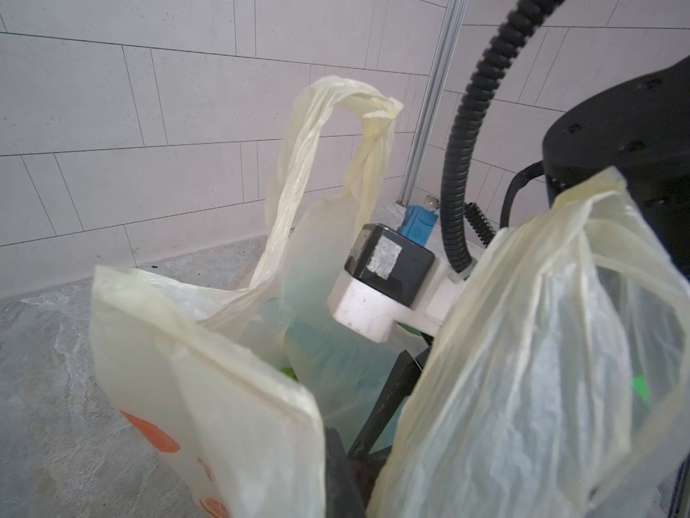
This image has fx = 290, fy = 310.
**Question:** Estimate the camera's range to pixel (x=446, y=54). I need it in cm.
**Answer:** Roughly 73.1 cm.

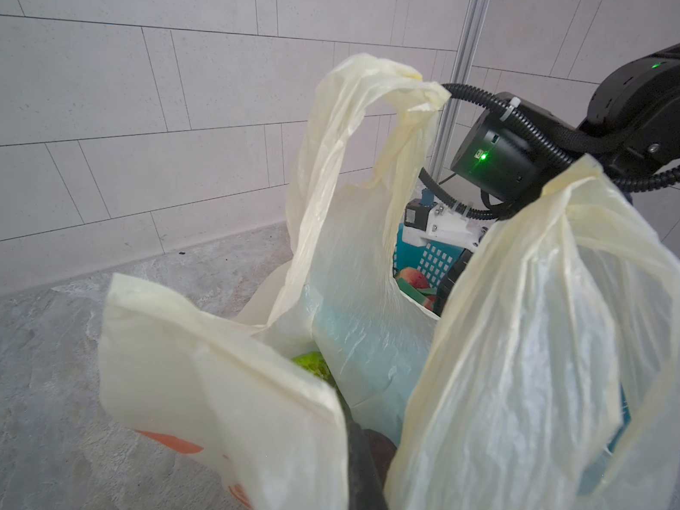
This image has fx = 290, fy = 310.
**Question:** Estimate the camera's range to pixel (x=500, y=35). I need it in cm.
**Answer:** Roughly 65.6 cm.

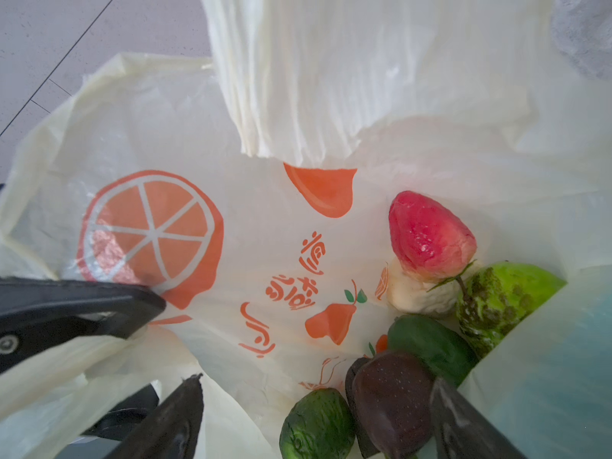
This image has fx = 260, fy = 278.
**Question:** Estimate the camera's range to pixel (x=406, y=216). I need it in cm.
**Answer:** Roughly 18.8 cm.

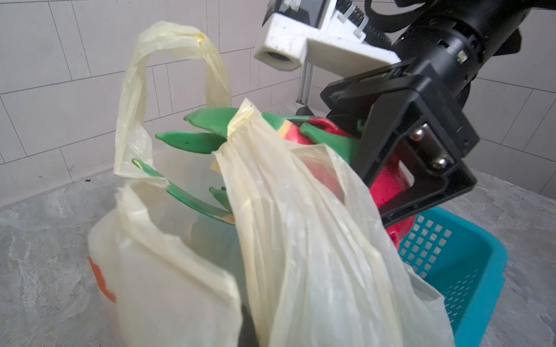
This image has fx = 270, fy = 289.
**Question:** Estimate the camera's range to pixel (x=299, y=55). I need it in cm.
**Answer:** Roughly 17.1 cm.

